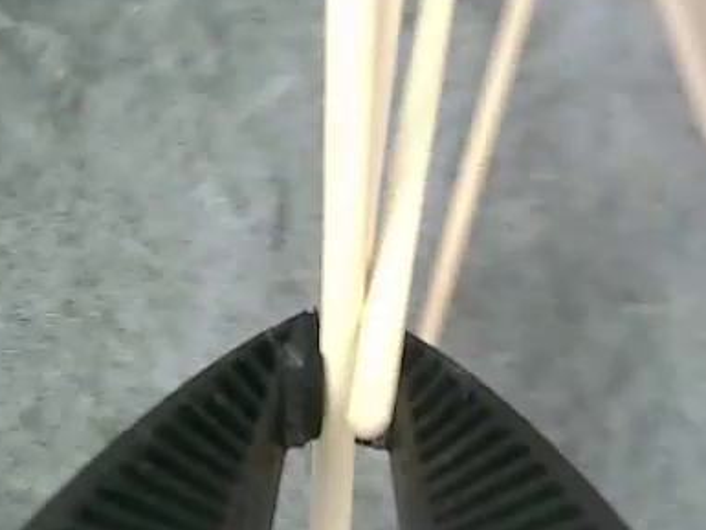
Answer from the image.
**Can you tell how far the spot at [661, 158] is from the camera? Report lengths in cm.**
around 24.7 cm

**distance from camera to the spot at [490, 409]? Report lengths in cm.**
around 10.9 cm

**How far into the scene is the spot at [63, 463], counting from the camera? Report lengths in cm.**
around 22.7 cm

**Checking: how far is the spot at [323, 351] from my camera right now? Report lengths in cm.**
around 12.7 cm

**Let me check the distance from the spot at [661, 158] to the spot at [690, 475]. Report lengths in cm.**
around 11.0 cm

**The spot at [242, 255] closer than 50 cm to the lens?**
yes

